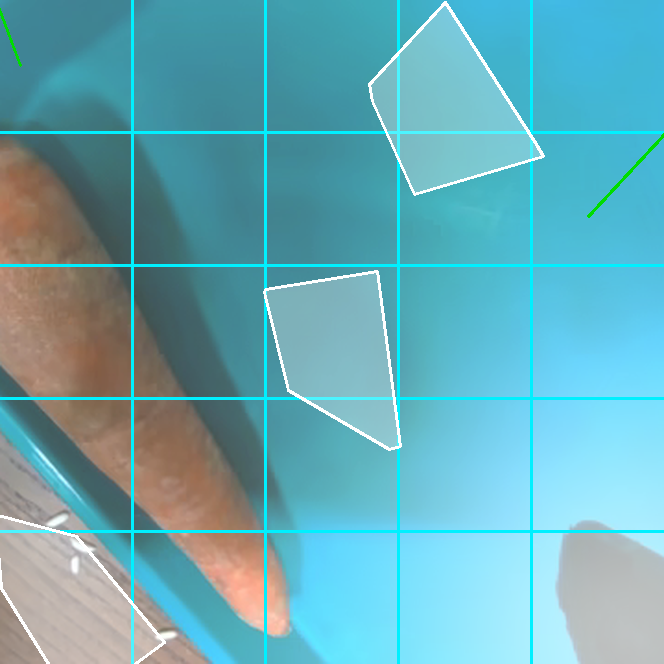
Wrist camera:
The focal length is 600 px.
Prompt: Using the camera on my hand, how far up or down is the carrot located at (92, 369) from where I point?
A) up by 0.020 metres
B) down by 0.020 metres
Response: A

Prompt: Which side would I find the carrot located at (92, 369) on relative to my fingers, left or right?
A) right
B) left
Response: B

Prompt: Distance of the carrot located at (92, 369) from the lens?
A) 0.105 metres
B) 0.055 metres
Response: A

